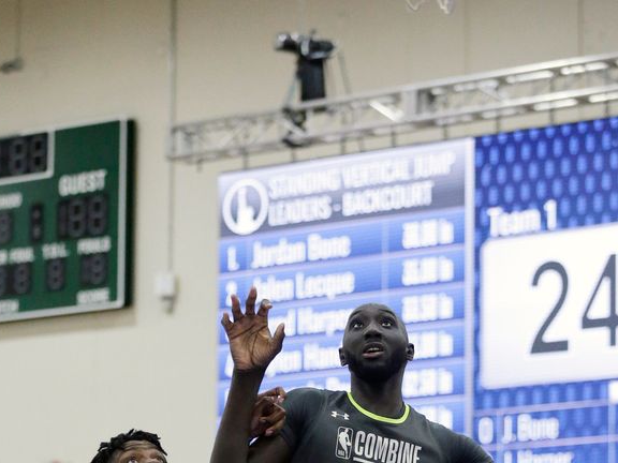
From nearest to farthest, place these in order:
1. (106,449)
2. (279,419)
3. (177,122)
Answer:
(279,419), (106,449), (177,122)

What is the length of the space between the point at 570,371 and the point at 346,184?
2296 millimetres

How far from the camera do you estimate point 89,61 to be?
19.8m

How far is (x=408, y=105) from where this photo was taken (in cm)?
1588

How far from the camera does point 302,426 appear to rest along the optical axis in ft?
23.1

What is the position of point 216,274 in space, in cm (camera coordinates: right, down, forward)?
(-58, 27, 1826)

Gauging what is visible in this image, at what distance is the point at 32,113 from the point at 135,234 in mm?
1674

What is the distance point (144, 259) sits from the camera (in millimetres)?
18948

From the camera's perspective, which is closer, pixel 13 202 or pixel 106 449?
pixel 106 449

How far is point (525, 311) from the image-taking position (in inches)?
597

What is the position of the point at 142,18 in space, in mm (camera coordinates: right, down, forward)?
(-1115, -1423, 19434)

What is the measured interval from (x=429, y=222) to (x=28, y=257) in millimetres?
4210

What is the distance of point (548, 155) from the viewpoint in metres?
15.3

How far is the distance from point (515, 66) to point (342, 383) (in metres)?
2.07

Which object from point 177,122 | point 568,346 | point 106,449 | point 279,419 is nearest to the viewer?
point 279,419

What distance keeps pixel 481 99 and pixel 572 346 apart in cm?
206

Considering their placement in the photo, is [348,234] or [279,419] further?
[348,234]

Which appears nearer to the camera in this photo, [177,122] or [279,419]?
[279,419]

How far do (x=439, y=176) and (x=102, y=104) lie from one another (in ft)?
14.1

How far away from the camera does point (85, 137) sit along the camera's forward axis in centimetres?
1920

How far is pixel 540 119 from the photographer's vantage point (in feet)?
52.6

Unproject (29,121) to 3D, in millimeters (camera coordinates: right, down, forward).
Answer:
(-1941, -764, 20199)

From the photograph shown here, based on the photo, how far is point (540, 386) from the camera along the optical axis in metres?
15.0
